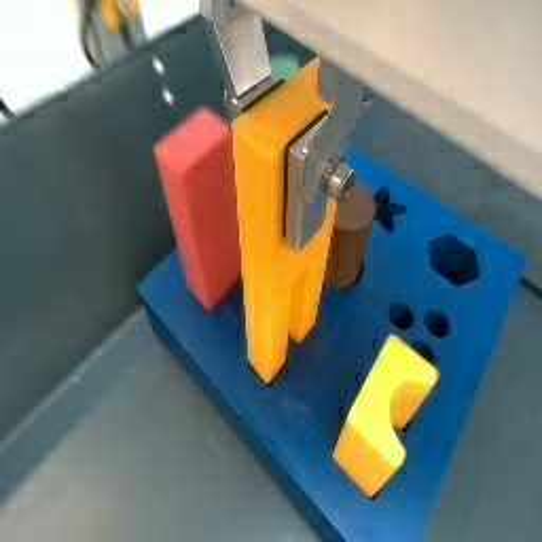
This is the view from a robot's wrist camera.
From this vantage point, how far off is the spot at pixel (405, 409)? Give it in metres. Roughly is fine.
The spot at pixel (405, 409) has a depth from the camera of 0.19 m.
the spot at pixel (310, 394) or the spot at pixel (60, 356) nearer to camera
Of the two, the spot at pixel (310, 394) and the spot at pixel (60, 356), the one nearest the camera is the spot at pixel (310, 394).
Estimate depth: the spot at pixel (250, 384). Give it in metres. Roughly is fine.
The spot at pixel (250, 384) lies at roughly 0.22 m from the camera.
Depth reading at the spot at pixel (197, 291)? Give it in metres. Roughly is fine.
The range from the camera to the spot at pixel (197, 291) is 0.25 m.
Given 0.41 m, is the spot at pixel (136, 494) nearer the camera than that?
Yes.
